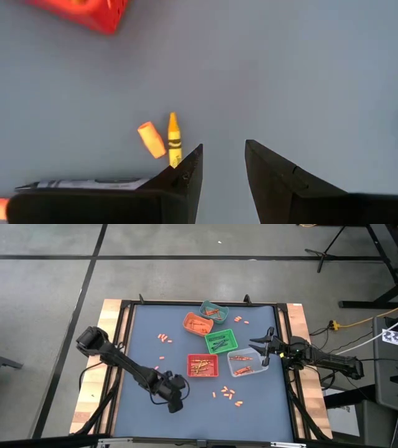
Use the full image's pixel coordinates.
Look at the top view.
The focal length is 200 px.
Quick check: how far is the orange stub seen at (151, 139) from the yellow crayon seen at (174, 138)? Roughly is fine. Spell it out.
Answer:
Sixteen millimetres.
I'd like to know the width of the orange stub seen at (151, 139). Roughly is fine. Spell it out.
Answer:
Twelve millimetres.
The length of the orange stub seen at (151, 139) is what? Roughly is fine. Spell it out.
Answer:
Twenty-six millimetres.
how far away is the orange stub seen at (151, 139) from the camera in this shot
Roughly is fine. Spell it out.
Answer:
One hundred thirty-five millimetres.
